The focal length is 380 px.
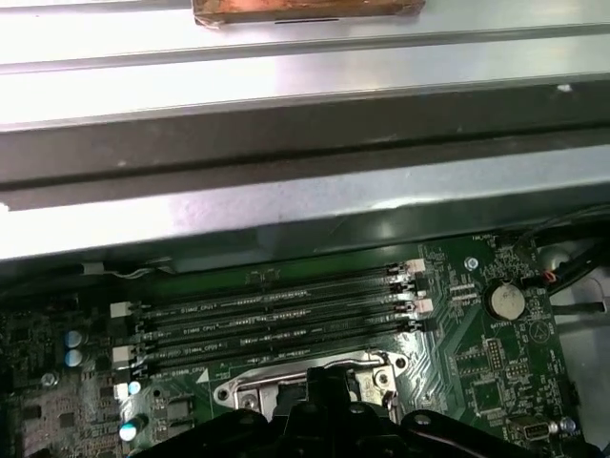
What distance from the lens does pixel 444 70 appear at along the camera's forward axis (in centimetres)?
26.4

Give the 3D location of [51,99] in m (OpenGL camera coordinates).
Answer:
(-0.156, 0.083, -0.231)

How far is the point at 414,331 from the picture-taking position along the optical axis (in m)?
0.21

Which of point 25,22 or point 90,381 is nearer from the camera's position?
point 90,381

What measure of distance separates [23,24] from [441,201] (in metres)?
0.29

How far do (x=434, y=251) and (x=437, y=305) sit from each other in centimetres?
3.1

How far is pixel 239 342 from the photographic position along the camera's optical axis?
0.20 m

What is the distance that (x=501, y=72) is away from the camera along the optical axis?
10.51 inches

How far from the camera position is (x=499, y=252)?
22.3 cm

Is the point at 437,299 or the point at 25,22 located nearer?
the point at 437,299

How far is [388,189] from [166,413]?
0.590ft

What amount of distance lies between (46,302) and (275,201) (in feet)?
0.62

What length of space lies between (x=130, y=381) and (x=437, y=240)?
0.573ft

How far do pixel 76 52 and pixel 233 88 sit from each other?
4.01 inches

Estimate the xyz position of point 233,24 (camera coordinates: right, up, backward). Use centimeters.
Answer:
(-4.7, 14.2, -25.3)

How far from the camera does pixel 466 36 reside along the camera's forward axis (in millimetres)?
269

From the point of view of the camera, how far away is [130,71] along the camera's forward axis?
241mm

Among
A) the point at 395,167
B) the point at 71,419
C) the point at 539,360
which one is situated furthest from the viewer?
the point at 539,360

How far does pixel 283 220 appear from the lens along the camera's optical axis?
5.8cm

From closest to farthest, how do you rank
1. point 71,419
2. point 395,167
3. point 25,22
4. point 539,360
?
point 395,167
point 71,419
point 539,360
point 25,22

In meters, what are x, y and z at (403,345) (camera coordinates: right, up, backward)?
(0.055, -0.061, -0.207)

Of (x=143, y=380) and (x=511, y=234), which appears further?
(x=511, y=234)

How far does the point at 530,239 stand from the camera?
226mm
